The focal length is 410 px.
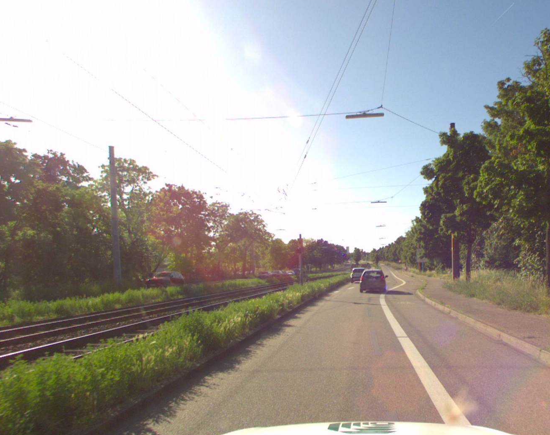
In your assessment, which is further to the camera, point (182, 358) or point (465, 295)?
point (465, 295)

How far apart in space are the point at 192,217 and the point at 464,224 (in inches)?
1846

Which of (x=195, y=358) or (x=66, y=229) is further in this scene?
(x=66, y=229)

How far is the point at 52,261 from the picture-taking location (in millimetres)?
40406

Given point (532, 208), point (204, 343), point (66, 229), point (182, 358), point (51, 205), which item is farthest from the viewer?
point (66, 229)

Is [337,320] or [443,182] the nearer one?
[337,320]

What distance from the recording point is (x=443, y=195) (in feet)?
73.2

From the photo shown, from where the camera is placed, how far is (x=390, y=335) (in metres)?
8.73

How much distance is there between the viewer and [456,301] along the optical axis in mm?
15955

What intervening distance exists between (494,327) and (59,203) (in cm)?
3079

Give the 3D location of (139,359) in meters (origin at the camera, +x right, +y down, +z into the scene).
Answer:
(-1.65, 1.79, 5.42)

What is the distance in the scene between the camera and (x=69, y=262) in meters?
43.9

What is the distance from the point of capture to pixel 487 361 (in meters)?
5.91

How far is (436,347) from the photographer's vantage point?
7189 mm

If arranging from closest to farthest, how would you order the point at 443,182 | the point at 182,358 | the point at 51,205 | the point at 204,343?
the point at 182,358, the point at 204,343, the point at 443,182, the point at 51,205

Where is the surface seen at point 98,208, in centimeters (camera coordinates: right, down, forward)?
(-1565, -51, 4211)

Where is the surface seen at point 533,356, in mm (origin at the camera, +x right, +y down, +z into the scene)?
(4419, 2322, 6056)

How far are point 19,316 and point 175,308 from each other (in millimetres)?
5270

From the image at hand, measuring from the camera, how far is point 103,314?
52.5 feet

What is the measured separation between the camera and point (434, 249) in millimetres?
53098

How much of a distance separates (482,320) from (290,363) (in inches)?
238

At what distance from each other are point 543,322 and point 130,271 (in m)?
42.1

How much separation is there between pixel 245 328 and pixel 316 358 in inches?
118
